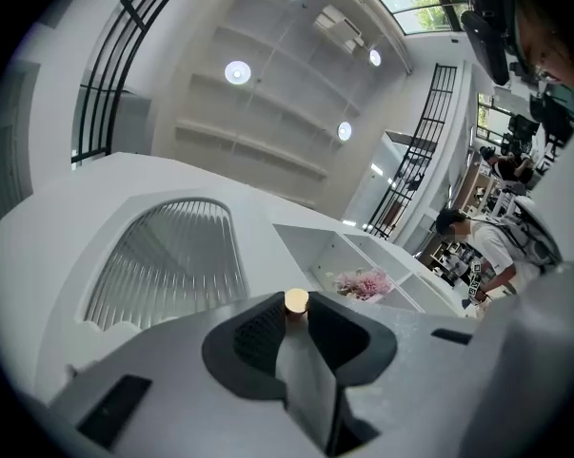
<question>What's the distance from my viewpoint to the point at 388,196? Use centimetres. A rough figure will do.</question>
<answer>Estimated at 390 centimetres.</answer>
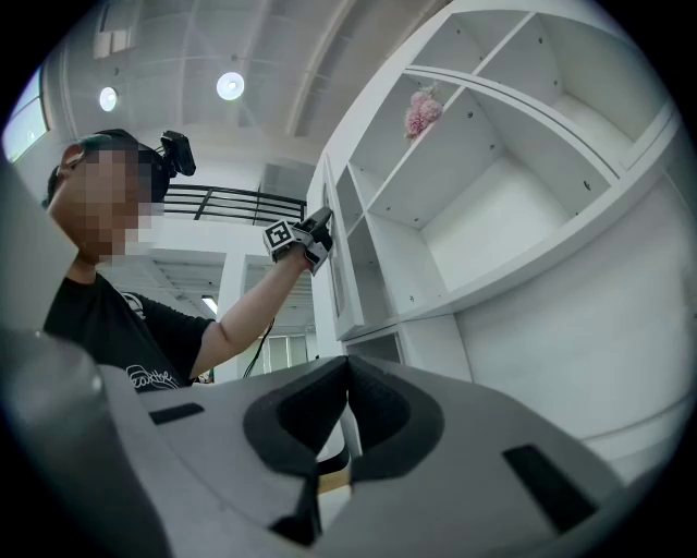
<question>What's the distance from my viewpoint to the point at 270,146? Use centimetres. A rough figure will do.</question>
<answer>Estimated at 294 centimetres.</answer>
